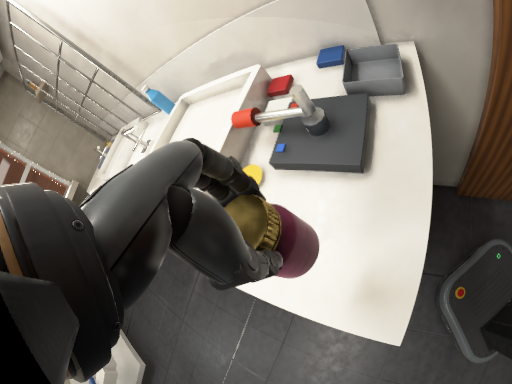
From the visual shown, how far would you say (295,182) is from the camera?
454mm

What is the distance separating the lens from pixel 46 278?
0.029m

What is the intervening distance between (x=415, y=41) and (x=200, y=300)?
6.457 ft

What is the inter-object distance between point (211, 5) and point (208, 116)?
0.389 metres

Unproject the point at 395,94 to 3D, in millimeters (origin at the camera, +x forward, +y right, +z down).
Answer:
(384, 301, -211)

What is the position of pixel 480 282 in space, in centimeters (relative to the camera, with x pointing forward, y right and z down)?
(51.0, 89.7, 36.2)

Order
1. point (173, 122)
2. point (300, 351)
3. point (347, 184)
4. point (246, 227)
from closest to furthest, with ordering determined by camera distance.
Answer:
point (246, 227), point (347, 184), point (173, 122), point (300, 351)

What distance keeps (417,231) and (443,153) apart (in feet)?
2.580

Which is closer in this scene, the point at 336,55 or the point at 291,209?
the point at 291,209

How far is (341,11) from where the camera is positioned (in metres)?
0.418

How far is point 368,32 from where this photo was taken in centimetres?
44.4

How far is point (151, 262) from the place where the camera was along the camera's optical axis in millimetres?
64

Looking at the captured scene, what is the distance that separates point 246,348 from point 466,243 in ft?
4.772

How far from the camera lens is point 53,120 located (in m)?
1.725

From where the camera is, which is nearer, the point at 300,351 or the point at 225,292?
the point at 300,351

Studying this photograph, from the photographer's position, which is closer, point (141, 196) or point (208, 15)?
point (141, 196)

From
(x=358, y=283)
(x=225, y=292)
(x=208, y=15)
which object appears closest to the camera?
(x=358, y=283)

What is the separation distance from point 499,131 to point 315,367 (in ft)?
4.593

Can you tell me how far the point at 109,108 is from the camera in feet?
4.794

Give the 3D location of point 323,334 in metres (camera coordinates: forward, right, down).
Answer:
(1.021, 0.373, 0.788)

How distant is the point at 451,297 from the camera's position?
0.571m

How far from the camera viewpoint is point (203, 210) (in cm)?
8.7

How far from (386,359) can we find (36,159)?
3.470 m
